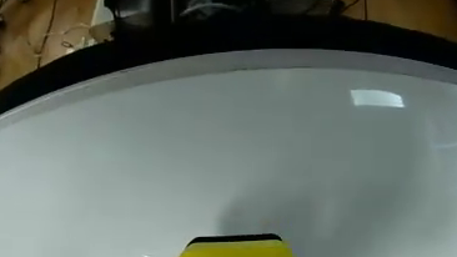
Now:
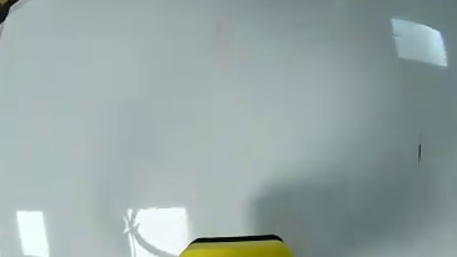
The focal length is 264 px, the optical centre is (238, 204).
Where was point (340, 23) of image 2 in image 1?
out of view
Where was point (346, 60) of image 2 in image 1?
out of view
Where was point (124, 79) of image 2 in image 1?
out of view
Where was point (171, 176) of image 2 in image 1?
out of view
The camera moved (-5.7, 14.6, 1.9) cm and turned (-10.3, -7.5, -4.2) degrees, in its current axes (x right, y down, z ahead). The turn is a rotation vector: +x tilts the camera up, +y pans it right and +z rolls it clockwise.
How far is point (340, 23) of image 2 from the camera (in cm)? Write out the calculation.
In image 1: out of view, so can't triangulate
Estimated depth ≈ 14.4 cm
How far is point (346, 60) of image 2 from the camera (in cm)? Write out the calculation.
In image 1: out of view, so can't triangulate
Estimated depth ≈ 14.9 cm
